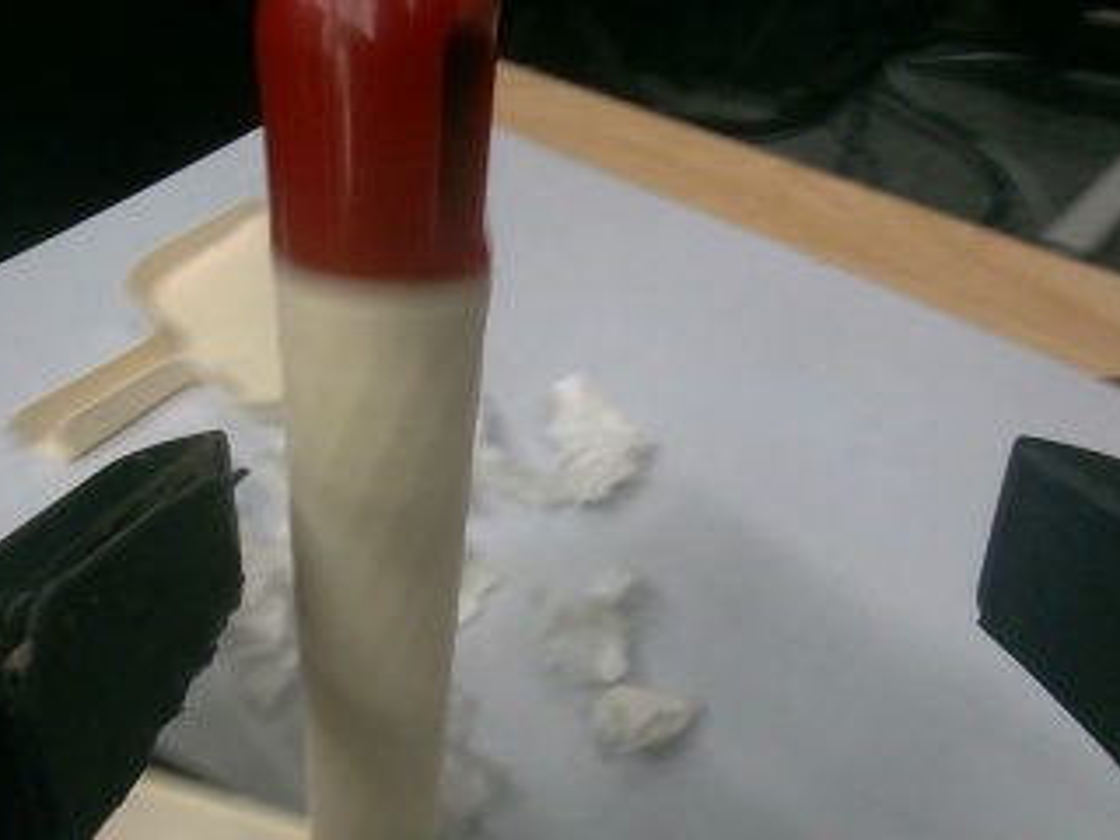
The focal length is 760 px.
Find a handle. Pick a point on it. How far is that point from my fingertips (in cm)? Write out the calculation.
Where the fingertips would meet: pixel (590, 478), depth ~ 11.2 cm
Handle: pixel (71, 421), depth ~ 34.6 cm
Forward = object depth - fingertip depth = 34.6 - 11.2 = 23.4 cm
Right of the fingertips ~ -21.8 cm
Down from the fingertips ~ -0.8 cm
Distance = sqrt(forward**2 + right**2 + down**2) = sqrt(23.4**2 + (-21.8)**2 + (-0.8)**2) = 32.0 cm
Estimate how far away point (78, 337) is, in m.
0.419
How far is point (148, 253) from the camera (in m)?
0.431
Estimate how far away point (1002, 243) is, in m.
0.402
